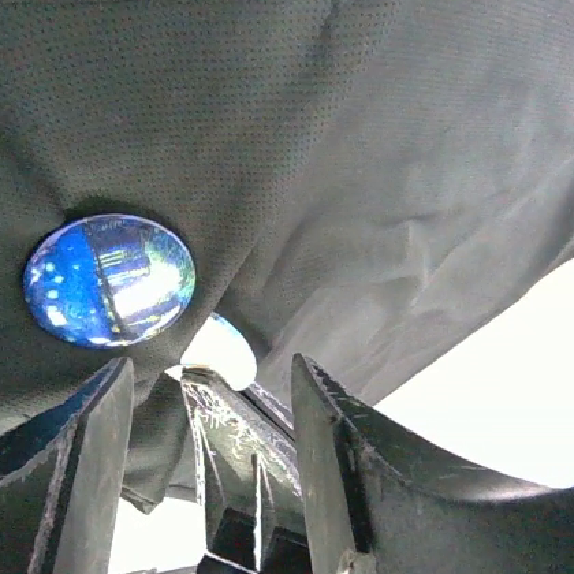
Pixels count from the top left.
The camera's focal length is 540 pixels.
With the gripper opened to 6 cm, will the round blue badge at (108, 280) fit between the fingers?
Yes.
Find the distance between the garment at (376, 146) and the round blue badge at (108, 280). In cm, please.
10.2
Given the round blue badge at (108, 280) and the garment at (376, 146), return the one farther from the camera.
garment
